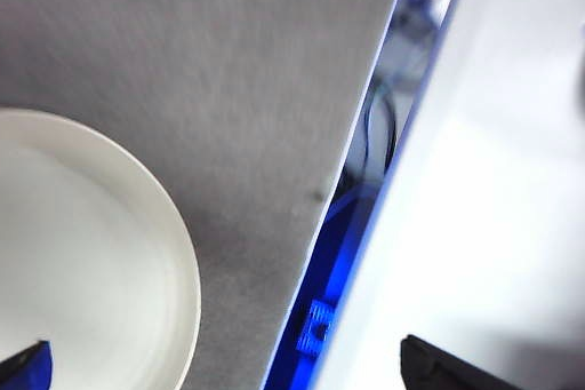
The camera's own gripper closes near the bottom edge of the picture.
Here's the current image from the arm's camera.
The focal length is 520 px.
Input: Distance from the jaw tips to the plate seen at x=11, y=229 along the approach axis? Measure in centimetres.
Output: 17.2 cm
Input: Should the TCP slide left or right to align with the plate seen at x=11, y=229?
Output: left
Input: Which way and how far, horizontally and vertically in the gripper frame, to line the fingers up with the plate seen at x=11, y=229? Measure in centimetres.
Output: left: 12.2 cm, then down: 2.0 cm
